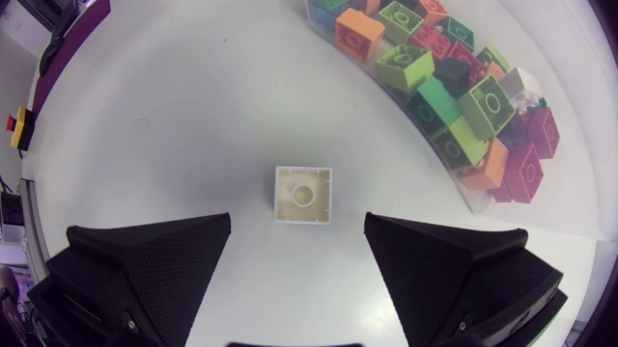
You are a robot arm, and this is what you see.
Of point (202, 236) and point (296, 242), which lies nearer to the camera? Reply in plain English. Point (202, 236), by the look of it.
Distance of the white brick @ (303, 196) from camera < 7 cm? No
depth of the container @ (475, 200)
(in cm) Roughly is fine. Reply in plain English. The depth is 12 cm.
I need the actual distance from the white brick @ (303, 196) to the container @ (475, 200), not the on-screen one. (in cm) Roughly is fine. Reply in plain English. It's about 13 cm.
